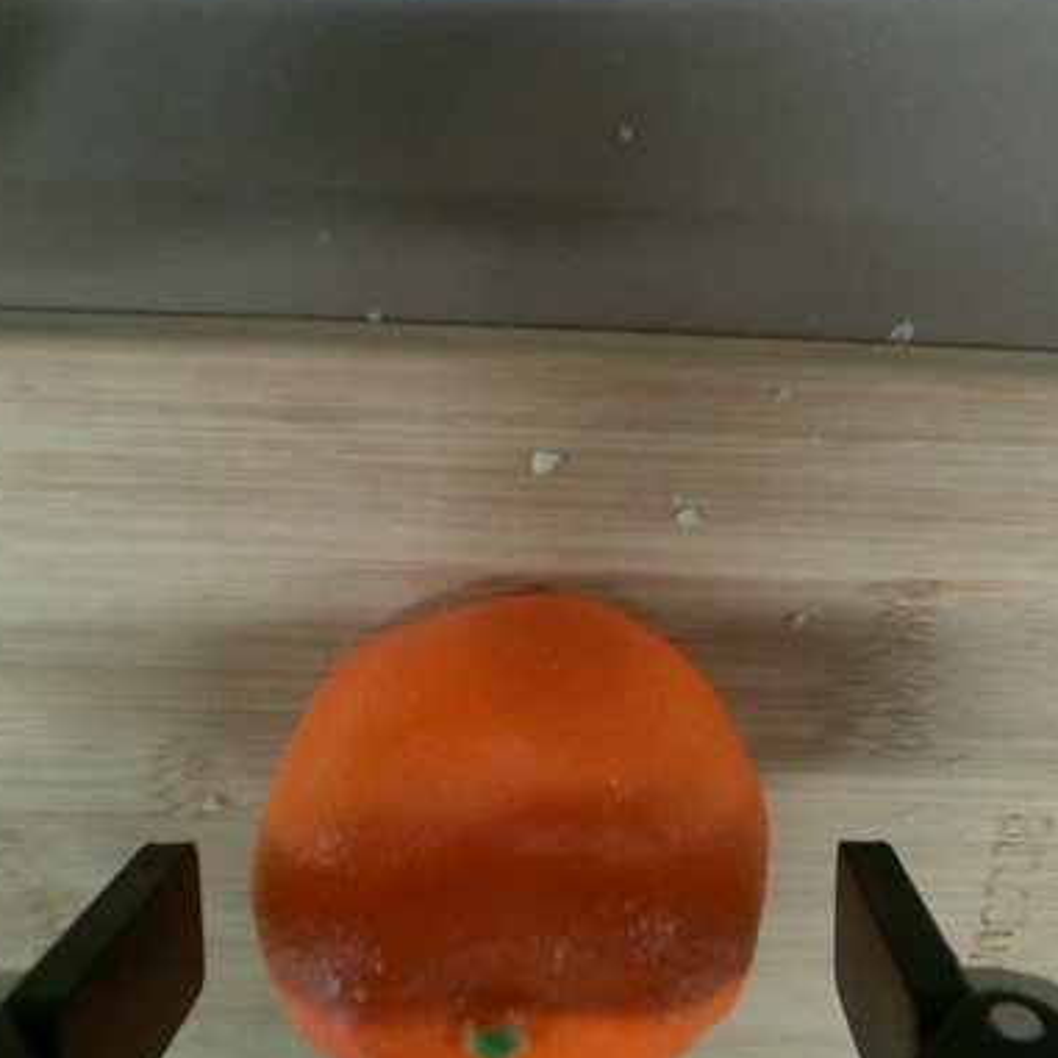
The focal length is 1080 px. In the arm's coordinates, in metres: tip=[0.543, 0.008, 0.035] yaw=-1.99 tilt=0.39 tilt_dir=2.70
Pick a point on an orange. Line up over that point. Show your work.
Orange: at (509, 870)
Going straight down, the gripper lands at: (521, 866)
Error right in the picture ≈ 0.001 m
Error up in the picture ≈ 0.025 m
Picture right, in the arm's axes = (cos(yaw), sin(yaw)) = (cos(-1.99), sin(-1.99)) = (-0.407, -0.913)
Picture up, in the arm's axes = (-sin(yaw), cos(yaw)) = (0.913, -0.407)
Move = error right × picture right + error up × picture up = 0.001 × (-0.407, -0.913) + 0.025 × (0.913, -0.407) = (0.022, -0.011) m
Target = tip + move = (0.543, 0.008) + (0.022, -0.011) = (0.565, -0.003) m
Distance to move = √(0.022² + (-0.011)²) = 0.025 m
Lined up to begin with (within 0.02 m)? 0.025 ≥ 0.02, so no
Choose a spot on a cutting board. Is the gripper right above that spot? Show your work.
Cutting board: at (948, 570)
Going straight down, the gripper lands at: (521, 866)
Error right in the picture ≈ 0.068 m
Error up in the picture ≈ 0.035 m
Picture right, in the arm's axes = (cos(yaw), sin(yaw)) = (cos(-1.99), sin(-1.99)) = (-0.407, -0.913)
Picture up, in the arm's axes = (-sin(yaw), cos(yaw)) = (0.913, -0.407)
Move = error right × picture right + error up × picture up = 0.068 × (-0.407, -0.913) + 0.035 × (0.913, -0.407) = (0.004, -0.076) m
Target = tip + move = (0.543, 0.008) + (0.004, -0.076) = (0.547, -0.068) m
Distance to move = √(0.004² + (-0.076)²) = 0.076 m
Lined up (within 0.02 m)? 0.076 ≥ 0.02, so no
